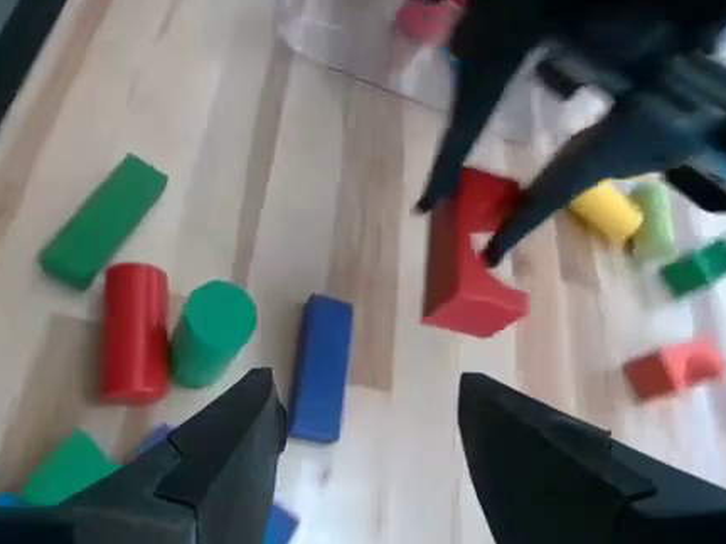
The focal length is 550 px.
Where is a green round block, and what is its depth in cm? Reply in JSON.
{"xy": [216, 327], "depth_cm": 21.7}
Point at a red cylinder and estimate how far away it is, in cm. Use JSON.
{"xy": [137, 282], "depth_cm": 24.5}
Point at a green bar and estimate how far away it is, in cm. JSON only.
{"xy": [81, 248], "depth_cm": 25.6}
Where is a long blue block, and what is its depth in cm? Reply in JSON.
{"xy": [320, 379], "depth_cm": 27.5}
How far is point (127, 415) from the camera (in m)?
0.247
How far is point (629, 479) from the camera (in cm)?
6.4
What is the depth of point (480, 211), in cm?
20.9
